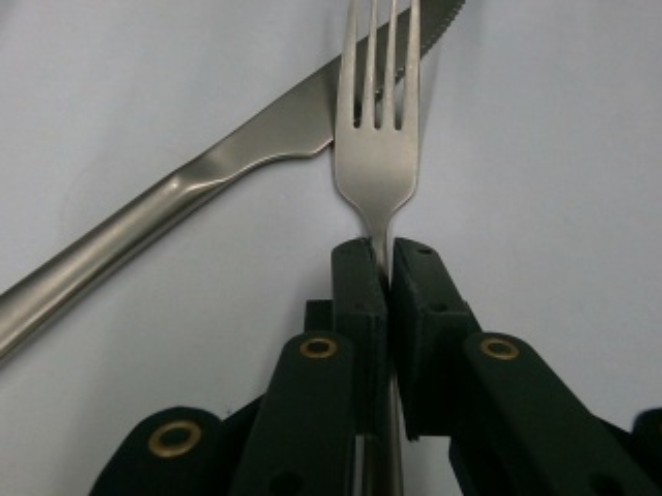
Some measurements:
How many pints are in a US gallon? Eight pints
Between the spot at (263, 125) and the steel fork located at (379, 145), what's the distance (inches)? 1.3 inches
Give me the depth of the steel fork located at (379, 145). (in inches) 4.8 inches
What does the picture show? A dark gripper closes around the handle of a metal fork, which overlaps a serrated metal knife on a pale surface.
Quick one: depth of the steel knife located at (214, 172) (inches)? 4.8 inches
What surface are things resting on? A plain, pale grey-white surface
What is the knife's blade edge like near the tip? Serrated, with small teeth
